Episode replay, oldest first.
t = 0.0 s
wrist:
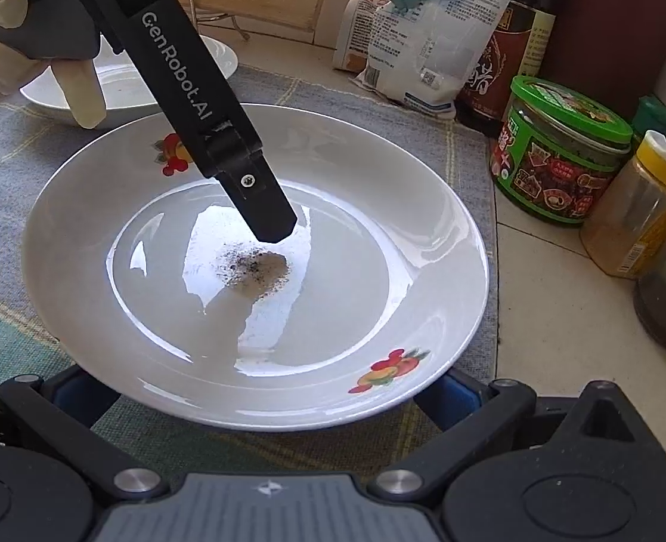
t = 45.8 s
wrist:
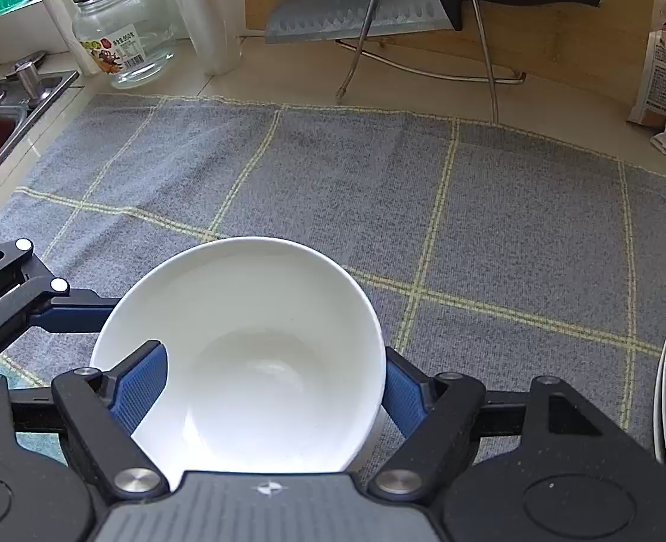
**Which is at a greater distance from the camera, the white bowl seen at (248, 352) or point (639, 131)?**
Point (639, 131)

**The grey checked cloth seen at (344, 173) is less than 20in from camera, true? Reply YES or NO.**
YES

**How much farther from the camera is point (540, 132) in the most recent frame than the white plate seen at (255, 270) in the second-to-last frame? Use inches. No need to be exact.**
6in

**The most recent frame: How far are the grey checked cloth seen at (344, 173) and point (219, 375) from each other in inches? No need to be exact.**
8in

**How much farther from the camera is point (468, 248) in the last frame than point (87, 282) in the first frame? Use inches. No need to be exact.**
6in

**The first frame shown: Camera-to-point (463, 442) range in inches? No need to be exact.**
3in

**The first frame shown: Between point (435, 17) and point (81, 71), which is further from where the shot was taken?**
Point (435, 17)

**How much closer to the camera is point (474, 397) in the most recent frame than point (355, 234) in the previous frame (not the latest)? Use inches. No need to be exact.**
4in

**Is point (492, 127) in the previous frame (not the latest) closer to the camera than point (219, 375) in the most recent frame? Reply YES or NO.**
NO

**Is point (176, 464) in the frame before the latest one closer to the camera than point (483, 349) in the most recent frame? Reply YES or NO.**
YES

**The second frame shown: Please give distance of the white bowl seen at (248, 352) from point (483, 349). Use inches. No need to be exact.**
6in

